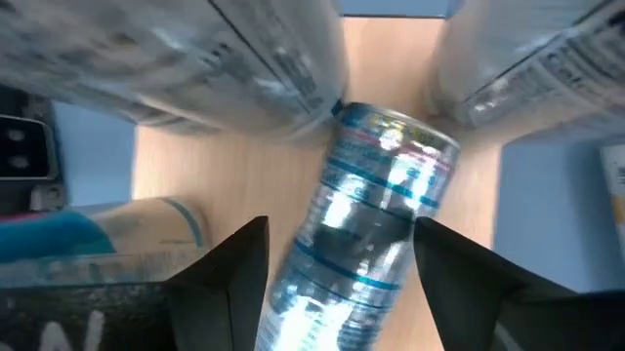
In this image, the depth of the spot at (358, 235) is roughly 4.1 inches.
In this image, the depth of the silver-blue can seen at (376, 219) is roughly 4.1 inches.
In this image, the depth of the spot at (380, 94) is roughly 5.5 inches.
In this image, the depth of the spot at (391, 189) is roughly 4.0 inches.
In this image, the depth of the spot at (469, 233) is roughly 5.6 inches.
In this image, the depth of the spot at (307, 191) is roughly 5.9 inches.
